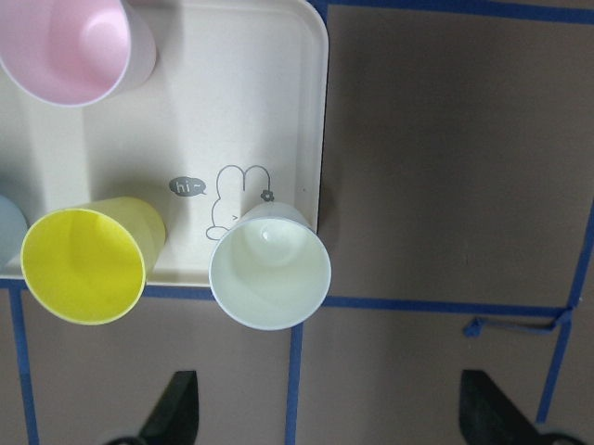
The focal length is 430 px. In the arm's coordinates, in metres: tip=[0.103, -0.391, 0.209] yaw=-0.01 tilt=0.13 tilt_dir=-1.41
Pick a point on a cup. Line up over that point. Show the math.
Cup: pixel (89, 255)
Where the gripper would land: (314, 263)
Gap right in the picture ≈ -0.162 m
Gap up in the picture ≈ 0.000 m
Picture right, in the arm's axes = (cos(yaw), sin(yaw)) = (cos(-0.01), sin(-0.01)) = (1.000, -0.010)
Picture up, in the arm's axes = (-sin(yaw), cos(yaw)) = (0.010, 1.000)
Move = gap right * picture right + gap up * picture up = -0.162 * (1.000, -0.010) + 0.000 * (0.010, 1.000) = (-0.162, 0.002) m
New position = tip + move = (0.103, -0.391) + (-0.162, 0.002) = (-0.059, -0.389) m
Length of the move = sqrt((-0.162)^2 + 0.002^2) = 0.162 m
Already lined up (within 0.02 m)? 0.162 >= 0.02, so no
